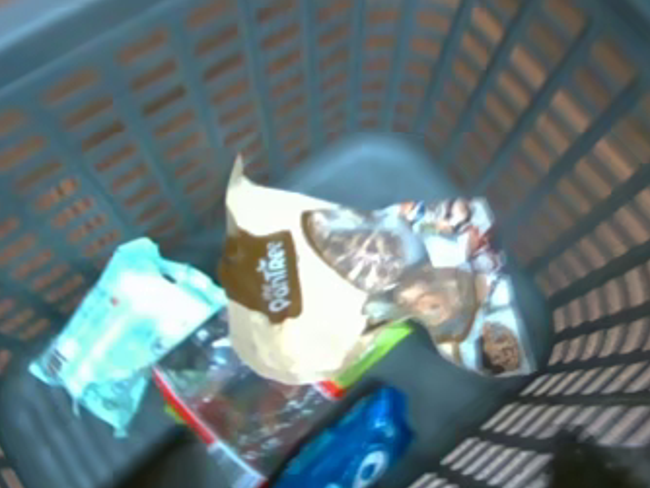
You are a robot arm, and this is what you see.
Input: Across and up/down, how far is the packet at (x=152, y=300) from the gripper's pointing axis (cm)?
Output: left 13.8 cm and down 14.6 cm
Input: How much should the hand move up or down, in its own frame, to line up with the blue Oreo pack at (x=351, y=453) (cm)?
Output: down 22.8 cm
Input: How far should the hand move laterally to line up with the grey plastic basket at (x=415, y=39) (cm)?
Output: right 3.1 cm
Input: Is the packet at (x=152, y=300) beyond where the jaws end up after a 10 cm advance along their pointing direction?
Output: yes
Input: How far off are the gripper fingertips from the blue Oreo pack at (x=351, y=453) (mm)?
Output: 322 mm
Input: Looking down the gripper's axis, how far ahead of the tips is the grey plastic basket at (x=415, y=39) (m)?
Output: 0.336 m
